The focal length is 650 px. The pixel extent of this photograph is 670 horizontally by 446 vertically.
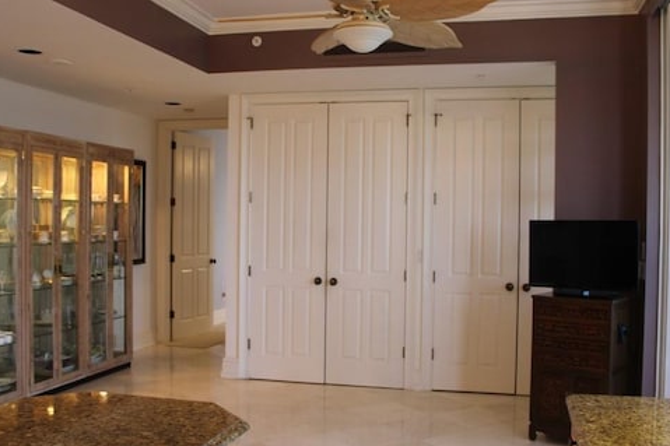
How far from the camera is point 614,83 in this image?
410 cm

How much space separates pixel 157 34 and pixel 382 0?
210 cm

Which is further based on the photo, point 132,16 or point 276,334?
point 276,334

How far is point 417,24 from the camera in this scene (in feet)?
8.91

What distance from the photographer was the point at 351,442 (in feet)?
13.2

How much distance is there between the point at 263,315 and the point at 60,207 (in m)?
1.84

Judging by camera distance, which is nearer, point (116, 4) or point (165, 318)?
point (116, 4)

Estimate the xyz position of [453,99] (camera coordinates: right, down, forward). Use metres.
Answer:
(0.94, -0.97, 5.11)

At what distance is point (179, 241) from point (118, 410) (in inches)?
215

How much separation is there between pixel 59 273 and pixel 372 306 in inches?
98.1

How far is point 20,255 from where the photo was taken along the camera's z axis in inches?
186

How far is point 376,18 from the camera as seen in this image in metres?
2.49

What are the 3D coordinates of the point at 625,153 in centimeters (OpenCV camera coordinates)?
(184, -44, 408)

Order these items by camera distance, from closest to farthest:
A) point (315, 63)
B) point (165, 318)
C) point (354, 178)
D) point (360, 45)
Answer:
1. point (360, 45)
2. point (315, 63)
3. point (354, 178)
4. point (165, 318)

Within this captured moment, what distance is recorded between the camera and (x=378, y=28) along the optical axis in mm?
2435

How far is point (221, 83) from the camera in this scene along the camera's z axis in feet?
16.4

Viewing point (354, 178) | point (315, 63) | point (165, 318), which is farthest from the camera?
point (165, 318)

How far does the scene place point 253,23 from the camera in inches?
178

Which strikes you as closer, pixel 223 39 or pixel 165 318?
pixel 223 39

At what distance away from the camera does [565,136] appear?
416 centimetres

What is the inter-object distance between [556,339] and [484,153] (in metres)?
1.71

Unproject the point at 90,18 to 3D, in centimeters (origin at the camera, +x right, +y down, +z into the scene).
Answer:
(-128, -107, 342)

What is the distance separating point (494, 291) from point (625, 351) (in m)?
1.31
